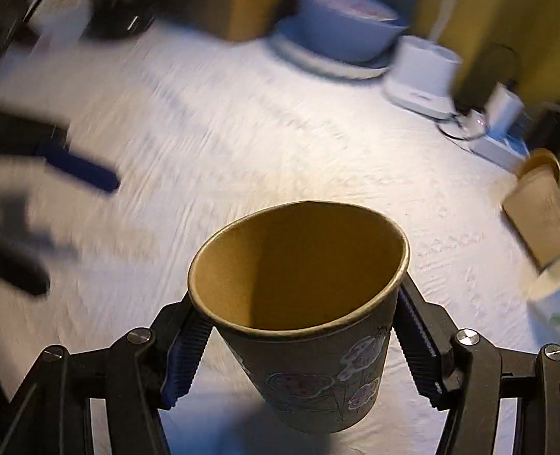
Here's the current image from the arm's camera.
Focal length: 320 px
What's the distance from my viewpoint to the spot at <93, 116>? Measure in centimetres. That's 26 cm.
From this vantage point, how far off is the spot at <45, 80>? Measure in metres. Its depth is about 0.28 m.
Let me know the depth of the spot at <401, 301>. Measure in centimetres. Its depth is about 10 cm.
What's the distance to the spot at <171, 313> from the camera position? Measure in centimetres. Looks like 9 cm.
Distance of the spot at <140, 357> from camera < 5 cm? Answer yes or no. No
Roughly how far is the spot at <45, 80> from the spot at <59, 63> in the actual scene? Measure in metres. About 0.04 m apart.
